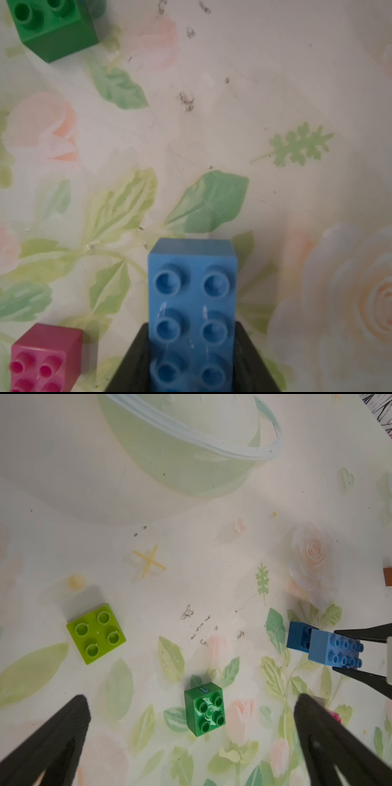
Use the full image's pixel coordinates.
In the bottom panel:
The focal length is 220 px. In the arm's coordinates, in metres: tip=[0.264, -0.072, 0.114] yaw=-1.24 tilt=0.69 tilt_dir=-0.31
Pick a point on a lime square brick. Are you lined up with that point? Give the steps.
Lime square brick: at (95, 633)
Going straight down, the gripper lands at: (138, 652)
Error right in the image ≈ -0.036 m
Error up in the image ≈ 0.021 m
Image right, in the arm's axes = (cos(yaw), sin(yaw)) = (cos(-1.24), sin(-1.24)) = (0.325, -0.946)
Image up, in the arm's axes = (-sin(yaw), cos(yaw)) = (0.946, 0.325)
Move = error right · image right + error up · image up = -0.036 · (0.325, -0.946) + 0.021 · (0.946, 0.325) = (0.008, 0.041) m
New position = tip + move = (0.264, -0.072) + (0.008, 0.041) = (0.272, -0.031) m
Distance to move = √(0.008² + 0.041²) = 0.042 m
Lined up (within 0.02 m)? 0.042 ≥ 0.02, so no
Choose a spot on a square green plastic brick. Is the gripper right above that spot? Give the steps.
Square green plastic brick: at (204, 711)
Going straight down, the gripper lands at: (138, 652)
Error right in the image ≈ 0.055 m
Error up in the image ≈ -0.050 m
Image right, in the arm's axes = (cos(yaw), sin(yaw)) = (cos(-1.24), sin(-1.24)) = (0.325, -0.946)
Image up, in the arm's axes = (-sin(yaw), cos(yaw)) = (0.946, 0.325)
Move = error right · image right + error up · image up = 0.055 · (0.325, -0.946) + (-0.050) · (0.946, 0.325) = (-0.029, -0.068) m
New position = tip + move = (0.264, -0.072) + (-0.029, -0.068) = (0.235, -0.140) m
Distance to move = √((-0.029)² + (-0.068)²) = 0.074 m
Lined up (within 0.02 m)? 0.074 ≥ 0.02, so no
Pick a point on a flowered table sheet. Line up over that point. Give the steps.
Flowered table sheet: at (23, 556)
Going straight down, the gripper lands at: (138, 652)
Error right in the image ≈ -0.086 m
Error up in the image ≈ 0.074 m
Image right, in the arm's axes = (cos(yaw), sin(yaw)) = (cos(-1.24), sin(-1.24)) = (0.325, -0.946)
Image up, in the arm's axes = (-sin(yaw), cos(yaw)) = (0.946, 0.325)
Move = error right · image right + error up · image up = -0.086 · (0.325, -0.946) + 0.074 · (0.946, 0.325) = (0.042, 0.105) m
New position = tip + move = (0.264, -0.072) + (0.042, 0.105) = (0.306, 0.033) m
Distance to move = √(0.042² + 0.105²) = 0.113 m
Lined up before the move (within 0.02 m)? 0.113 ≥ 0.02, so no
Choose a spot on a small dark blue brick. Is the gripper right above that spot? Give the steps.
Small dark blue brick: at (297, 636)
Going straight down, the gripper lands at: (138, 652)
Error right in the image ≈ 0.193 m
Error up in the image ≈ 0.001 m
Image right, in the arm's axes = (cos(yaw), sin(yaw)) = (cos(-1.24), sin(-1.24)) = (0.325, -0.946)
Image up, in the arm's axes = (-sin(yaw), cos(yaw)) = (0.946, 0.325)
Move = error right · image right + error up · image up = 0.193 · (0.325, -0.946) + 0.001 · (0.946, 0.325) = (0.064, -0.182) m
New position = tip + move = (0.264, -0.072) + (0.064, -0.182) = (0.328, -0.254) m
Distance to move = √(0.064² + (-0.182)²) = 0.193 m
Lined up (within 0.02 m)? 0.193 ≥ 0.02, so no
